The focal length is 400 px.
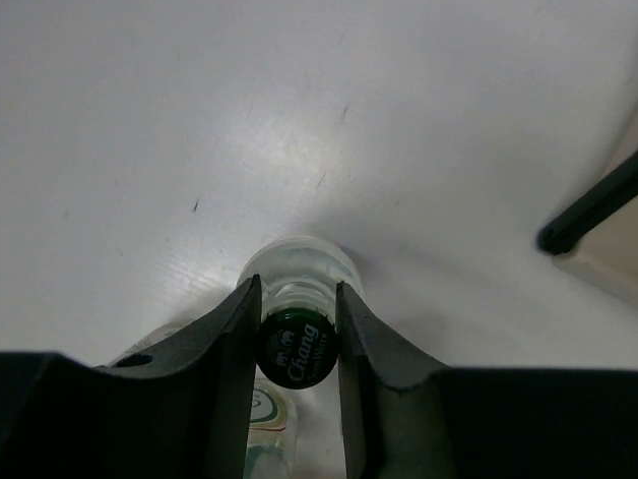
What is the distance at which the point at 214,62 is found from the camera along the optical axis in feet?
1.02

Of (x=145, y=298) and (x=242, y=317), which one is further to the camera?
(x=145, y=298)

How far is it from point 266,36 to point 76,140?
17.5 cm

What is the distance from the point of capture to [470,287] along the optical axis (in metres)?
0.32

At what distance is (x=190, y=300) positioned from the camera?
0.33m

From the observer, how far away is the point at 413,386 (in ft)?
0.11

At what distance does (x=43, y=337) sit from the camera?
337 mm

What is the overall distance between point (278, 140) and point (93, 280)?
0.19 m

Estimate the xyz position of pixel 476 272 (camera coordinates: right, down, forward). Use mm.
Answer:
(128, 26, 321)

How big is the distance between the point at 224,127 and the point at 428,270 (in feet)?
0.65

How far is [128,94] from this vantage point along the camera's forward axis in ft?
1.03

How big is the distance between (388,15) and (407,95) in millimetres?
61

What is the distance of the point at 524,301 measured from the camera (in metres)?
0.32

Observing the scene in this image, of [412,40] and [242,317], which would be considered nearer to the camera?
[242,317]

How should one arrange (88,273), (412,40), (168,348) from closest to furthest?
(168,348), (412,40), (88,273)

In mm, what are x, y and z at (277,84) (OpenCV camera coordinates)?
(-32, -121, 310)

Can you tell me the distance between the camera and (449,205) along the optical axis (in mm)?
316

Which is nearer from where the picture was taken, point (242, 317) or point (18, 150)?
point (242, 317)

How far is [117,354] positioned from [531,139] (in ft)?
1.26

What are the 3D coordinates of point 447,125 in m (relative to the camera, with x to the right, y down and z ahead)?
(0.100, -0.089, 0.310)

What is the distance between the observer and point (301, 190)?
31.8 cm

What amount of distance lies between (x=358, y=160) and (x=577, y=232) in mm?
171

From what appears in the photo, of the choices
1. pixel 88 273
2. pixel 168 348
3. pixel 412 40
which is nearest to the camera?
pixel 168 348
